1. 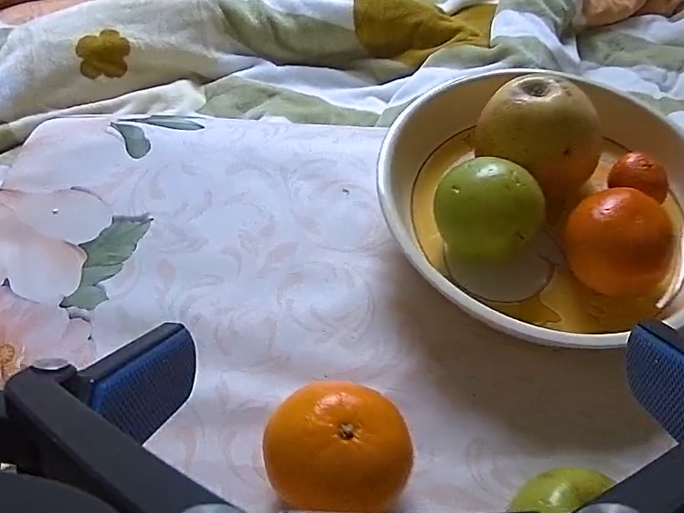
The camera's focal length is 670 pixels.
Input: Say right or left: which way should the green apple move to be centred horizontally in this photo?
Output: left
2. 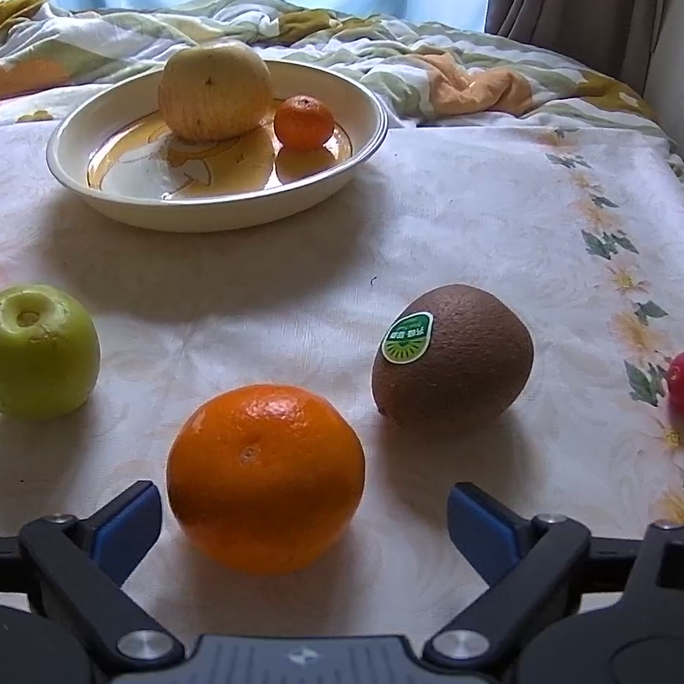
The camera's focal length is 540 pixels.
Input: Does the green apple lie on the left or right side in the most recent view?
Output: left
